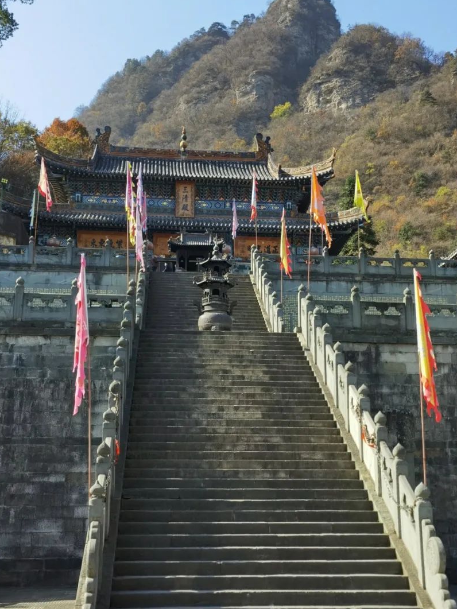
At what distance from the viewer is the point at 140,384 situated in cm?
1563

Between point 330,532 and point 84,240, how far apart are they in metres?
30.7

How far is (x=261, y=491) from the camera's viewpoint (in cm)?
1225

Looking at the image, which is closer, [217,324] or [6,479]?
[6,479]

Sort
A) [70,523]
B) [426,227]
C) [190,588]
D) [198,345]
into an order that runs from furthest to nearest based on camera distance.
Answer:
[426,227]
[198,345]
[70,523]
[190,588]

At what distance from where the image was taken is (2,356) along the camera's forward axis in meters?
16.8

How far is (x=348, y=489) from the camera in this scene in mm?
12274

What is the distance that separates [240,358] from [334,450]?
4.24 meters

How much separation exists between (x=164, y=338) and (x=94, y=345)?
1.87m

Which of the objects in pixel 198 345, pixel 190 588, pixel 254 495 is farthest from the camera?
pixel 198 345

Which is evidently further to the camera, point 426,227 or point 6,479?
point 426,227

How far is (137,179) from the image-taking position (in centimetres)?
3905

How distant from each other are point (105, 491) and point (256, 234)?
2900cm

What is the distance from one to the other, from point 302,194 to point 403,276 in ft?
50.7

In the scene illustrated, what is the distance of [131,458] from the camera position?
42.8ft

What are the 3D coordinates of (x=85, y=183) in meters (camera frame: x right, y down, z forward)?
(-8.38, -7.09, 41.55)

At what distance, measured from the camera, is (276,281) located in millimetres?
27239

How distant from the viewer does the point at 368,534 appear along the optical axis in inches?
431

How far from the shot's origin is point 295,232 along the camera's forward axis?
39985mm

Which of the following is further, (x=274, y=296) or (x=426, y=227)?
(x=426, y=227)

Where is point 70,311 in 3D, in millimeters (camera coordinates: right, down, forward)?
(-3876, 171, 17453)

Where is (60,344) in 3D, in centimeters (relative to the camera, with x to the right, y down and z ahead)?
(-403, 95, 1701)

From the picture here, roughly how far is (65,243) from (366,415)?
2733 centimetres
